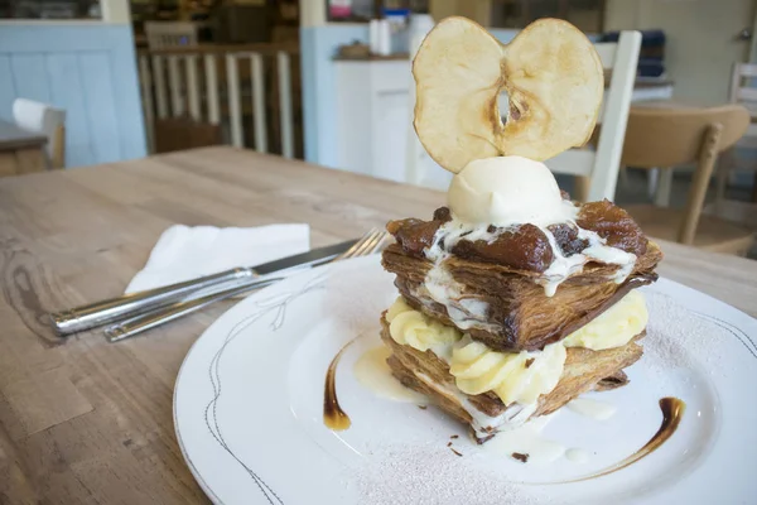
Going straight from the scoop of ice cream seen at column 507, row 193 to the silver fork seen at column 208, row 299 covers 0.182 m.
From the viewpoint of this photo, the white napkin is 0.512 m away.
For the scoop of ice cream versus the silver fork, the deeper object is the silver fork.
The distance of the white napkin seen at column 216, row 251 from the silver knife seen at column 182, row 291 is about 0.089 m.
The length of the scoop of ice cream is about 0.054 m.
